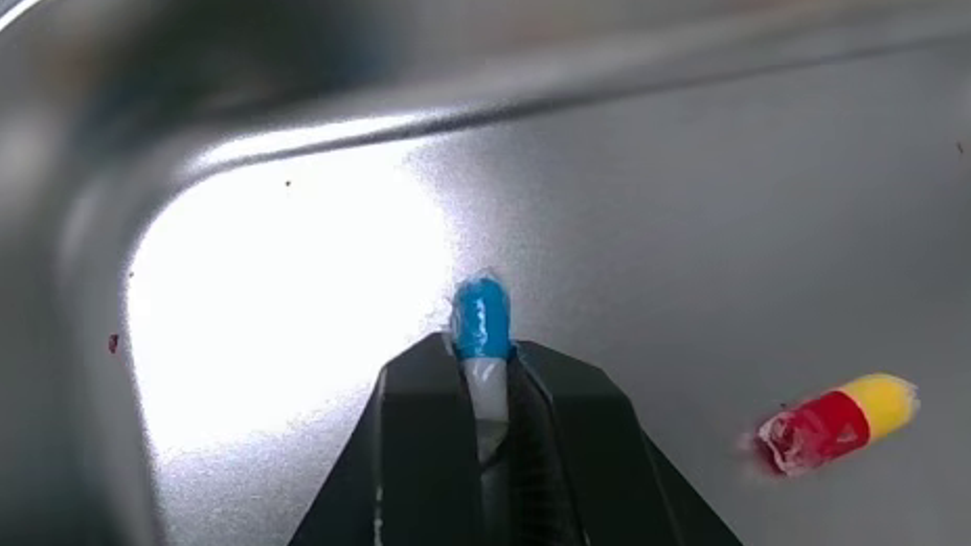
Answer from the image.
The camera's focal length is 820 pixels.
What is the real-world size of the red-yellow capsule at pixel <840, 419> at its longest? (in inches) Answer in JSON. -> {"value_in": 0.9}
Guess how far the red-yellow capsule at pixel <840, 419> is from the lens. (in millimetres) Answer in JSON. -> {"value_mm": 106}
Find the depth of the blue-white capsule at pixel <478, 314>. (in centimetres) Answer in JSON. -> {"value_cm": 10.3}
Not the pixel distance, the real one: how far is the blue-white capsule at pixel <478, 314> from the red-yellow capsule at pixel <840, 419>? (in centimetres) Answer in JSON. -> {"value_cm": 5.0}
